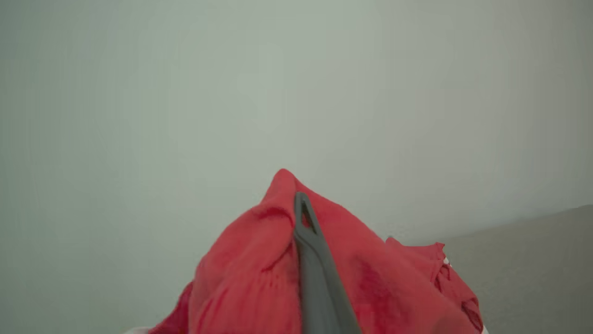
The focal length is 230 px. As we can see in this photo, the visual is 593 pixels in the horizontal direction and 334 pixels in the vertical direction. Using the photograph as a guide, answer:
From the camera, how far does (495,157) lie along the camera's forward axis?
67.6cm

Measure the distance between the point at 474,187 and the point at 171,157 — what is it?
890 mm

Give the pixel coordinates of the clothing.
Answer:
(241, 279)

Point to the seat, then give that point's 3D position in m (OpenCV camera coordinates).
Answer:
(533, 254), at (0.436, 0.128, 0.379)

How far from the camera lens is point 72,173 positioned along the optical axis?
53.7 cm

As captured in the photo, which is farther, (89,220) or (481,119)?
(481,119)

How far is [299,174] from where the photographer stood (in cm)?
60.7

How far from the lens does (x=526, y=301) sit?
0.29 metres

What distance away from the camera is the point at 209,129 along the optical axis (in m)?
0.57

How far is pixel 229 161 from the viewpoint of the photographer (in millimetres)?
585

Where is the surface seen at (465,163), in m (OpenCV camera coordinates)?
(0.525, -0.062, 0.668)

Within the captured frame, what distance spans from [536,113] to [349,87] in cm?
63.8

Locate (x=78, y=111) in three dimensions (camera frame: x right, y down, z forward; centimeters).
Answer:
(-50.9, -17.3, 51.7)

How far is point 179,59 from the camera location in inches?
20.84

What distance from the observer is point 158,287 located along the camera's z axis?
61.6cm

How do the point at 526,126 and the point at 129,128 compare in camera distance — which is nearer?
the point at 129,128

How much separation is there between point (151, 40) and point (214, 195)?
39.4 centimetres

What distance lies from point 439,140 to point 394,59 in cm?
26.5
